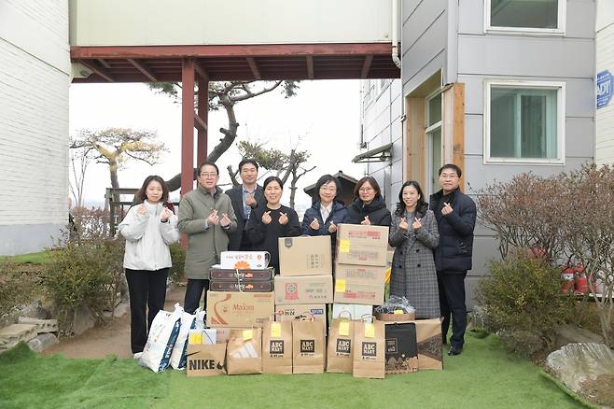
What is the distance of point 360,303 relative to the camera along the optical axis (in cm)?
443

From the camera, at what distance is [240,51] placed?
366 inches

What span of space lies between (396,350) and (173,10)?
24.4ft

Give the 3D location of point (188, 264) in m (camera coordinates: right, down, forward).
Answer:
(-1.08, 0.55, 4.73)

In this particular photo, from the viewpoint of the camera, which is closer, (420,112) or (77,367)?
(77,367)

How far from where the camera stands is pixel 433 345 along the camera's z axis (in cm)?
437

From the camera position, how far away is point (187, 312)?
15.8 feet

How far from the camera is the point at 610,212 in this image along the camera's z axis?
3881 millimetres

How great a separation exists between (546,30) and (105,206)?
9.16m

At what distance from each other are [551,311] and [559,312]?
67 millimetres

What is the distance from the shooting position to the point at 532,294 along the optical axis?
14.1ft

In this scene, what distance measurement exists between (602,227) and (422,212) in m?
1.42

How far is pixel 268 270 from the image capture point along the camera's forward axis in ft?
14.6

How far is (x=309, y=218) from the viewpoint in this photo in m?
4.80

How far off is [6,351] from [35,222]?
14.9 feet

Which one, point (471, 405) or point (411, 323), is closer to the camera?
point (471, 405)

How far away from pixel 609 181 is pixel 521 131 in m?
2.42

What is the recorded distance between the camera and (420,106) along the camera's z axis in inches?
322

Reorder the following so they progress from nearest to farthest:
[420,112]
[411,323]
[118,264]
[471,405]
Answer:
[471,405] → [411,323] → [118,264] → [420,112]

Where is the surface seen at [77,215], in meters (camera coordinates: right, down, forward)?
(-3.65, 0.17, 8.27)

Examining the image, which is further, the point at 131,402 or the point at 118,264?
the point at 118,264

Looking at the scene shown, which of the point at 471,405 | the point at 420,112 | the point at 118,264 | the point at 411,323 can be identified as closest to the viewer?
the point at 471,405

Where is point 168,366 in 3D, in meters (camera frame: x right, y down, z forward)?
(-1.18, 1.38, 4.41)
